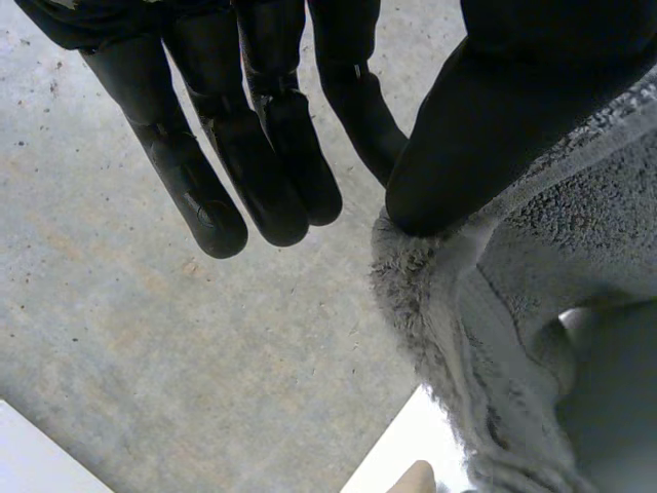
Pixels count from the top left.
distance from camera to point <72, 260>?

Point <72, 260> sits 62.9 cm from the camera.

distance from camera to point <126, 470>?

Point <126, 470> sits 60.6 cm from the camera.

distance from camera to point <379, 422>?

Point <379, 422> sits 65.3 cm from the camera.

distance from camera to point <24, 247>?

Point <24, 247> sits 62.3 cm from the camera.

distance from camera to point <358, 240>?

Point <358, 240> sits 68.1 cm from the camera.

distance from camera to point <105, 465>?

Point <105, 465> sits 60.4 cm from the camera.

